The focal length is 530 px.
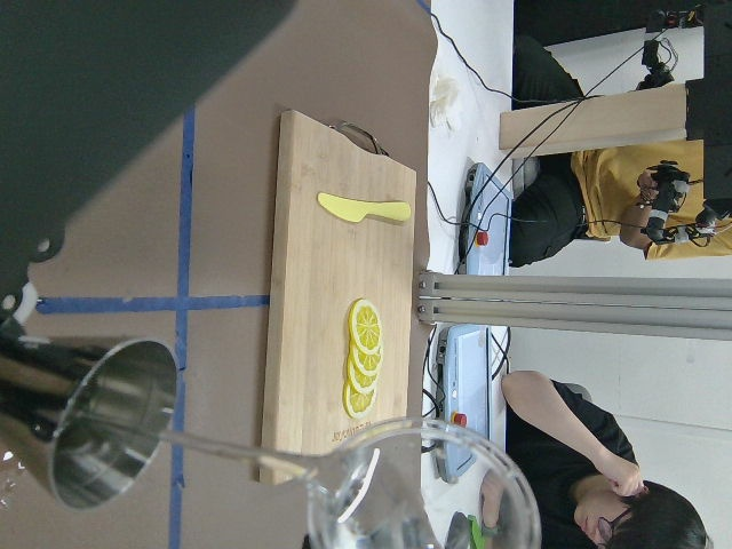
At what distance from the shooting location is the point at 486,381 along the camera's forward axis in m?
1.14

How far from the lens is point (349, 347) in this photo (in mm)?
542

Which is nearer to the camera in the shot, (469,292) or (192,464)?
(192,464)

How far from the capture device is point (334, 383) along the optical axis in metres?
0.53

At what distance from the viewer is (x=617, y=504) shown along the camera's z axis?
1.18 meters

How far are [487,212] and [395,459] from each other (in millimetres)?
1015

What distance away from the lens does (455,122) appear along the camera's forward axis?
105.5 centimetres

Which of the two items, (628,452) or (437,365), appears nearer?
(437,365)

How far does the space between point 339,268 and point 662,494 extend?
3.473 feet

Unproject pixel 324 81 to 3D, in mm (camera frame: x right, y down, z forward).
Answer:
(-44, -193, 535)

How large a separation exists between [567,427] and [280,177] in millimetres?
1021

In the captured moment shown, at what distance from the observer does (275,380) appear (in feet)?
1.51

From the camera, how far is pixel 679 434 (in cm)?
218.8

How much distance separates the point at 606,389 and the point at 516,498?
2456 mm

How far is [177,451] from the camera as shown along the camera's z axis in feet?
1.28

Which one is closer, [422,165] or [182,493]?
[182,493]

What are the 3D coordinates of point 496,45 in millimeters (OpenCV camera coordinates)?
(311, -547, 1271)

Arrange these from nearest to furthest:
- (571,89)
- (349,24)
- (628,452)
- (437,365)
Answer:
(349,24) < (437,365) < (628,452) < (571,89)

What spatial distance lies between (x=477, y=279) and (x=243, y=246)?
32.6 cm

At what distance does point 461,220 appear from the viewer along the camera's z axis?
1092 millimetres

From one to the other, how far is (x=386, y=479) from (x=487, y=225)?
101.9 cm

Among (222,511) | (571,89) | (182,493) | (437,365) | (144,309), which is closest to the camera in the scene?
(144,309)

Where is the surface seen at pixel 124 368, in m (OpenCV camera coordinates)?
(-0.074, 0.029, 0.160)
